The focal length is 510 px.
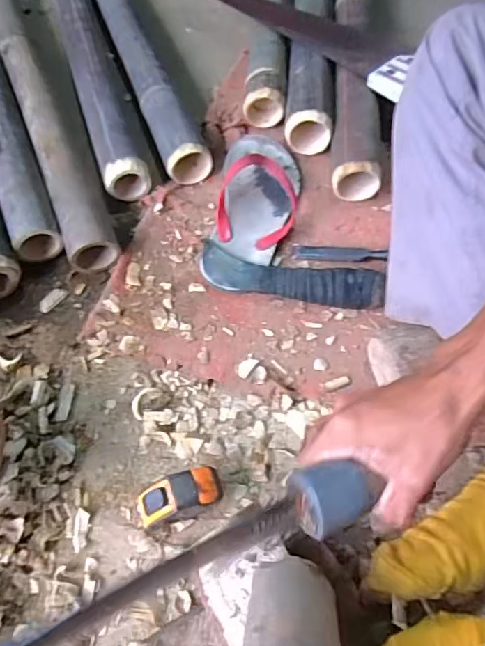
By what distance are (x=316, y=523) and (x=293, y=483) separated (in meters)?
0.026

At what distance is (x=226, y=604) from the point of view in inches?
14.39

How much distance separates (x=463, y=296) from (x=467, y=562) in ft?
0.675

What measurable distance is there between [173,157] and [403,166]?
0.278m

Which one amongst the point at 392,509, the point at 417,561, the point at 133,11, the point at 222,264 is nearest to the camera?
the point at 392,509

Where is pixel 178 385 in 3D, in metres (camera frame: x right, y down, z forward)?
(-0.066, 0.064, 0.520)

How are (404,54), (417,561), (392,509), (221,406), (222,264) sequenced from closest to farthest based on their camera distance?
(392,509), (417,561), (221,406), (222,264), (404,54)

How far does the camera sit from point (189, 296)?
56.3cm

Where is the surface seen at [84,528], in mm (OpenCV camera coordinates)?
(-140, 181, 453)

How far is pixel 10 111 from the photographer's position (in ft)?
2.099

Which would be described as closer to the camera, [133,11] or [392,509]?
[392,509]

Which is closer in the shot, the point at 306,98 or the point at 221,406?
the point at 221,406

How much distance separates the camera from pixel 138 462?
1.593ft

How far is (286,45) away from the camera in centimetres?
69.5

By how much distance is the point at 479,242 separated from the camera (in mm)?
418

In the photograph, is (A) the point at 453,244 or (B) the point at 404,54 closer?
(A) the point at 453,244

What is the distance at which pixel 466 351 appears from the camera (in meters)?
0.321

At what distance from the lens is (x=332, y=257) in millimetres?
589

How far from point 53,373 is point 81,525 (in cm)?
15.5

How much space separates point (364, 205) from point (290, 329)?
195 millimetres

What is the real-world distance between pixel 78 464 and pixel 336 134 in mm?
476

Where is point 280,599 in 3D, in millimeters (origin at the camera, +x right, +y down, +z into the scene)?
(21, 158, 303)

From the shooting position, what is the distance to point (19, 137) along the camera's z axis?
0.616 m
